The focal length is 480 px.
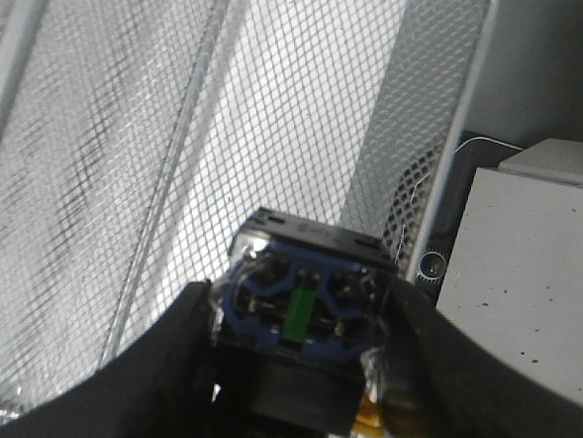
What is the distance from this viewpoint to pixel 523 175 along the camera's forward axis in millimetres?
798

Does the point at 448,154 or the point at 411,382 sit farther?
the point at 448,154

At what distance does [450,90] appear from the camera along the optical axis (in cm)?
19.4

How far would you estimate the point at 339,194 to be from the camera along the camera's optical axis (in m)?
0.280

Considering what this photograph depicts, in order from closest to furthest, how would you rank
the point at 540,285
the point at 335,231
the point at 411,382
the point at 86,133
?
1. the point at 411,382
2. the point at 335,231
3. the point at 86,133
4. the point at 540,285

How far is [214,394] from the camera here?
0.371ft

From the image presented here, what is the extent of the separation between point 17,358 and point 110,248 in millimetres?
81

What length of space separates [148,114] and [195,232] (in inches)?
2.80

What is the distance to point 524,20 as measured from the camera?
99.1 cm

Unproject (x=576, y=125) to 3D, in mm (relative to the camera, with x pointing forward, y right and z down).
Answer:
(994, 586, -193)

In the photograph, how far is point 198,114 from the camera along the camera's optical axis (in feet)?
0.904

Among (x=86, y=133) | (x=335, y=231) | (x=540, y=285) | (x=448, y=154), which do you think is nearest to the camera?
(x=335, y=231)

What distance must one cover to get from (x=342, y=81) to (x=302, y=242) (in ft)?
0.629

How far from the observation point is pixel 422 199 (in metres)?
0.204

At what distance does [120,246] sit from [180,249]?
1.32 inches

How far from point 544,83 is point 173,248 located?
3.195 ft

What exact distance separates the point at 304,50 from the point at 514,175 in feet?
2.105

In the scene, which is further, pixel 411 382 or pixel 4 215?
pixel 4 215

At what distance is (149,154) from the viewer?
0.274 metres

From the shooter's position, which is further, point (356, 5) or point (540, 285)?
point (540, 285)

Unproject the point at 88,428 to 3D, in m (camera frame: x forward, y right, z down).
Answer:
(0.064, -0.026, 0.027)

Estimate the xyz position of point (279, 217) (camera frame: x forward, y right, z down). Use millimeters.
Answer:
(130, -3, 0)

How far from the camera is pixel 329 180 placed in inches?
11.01
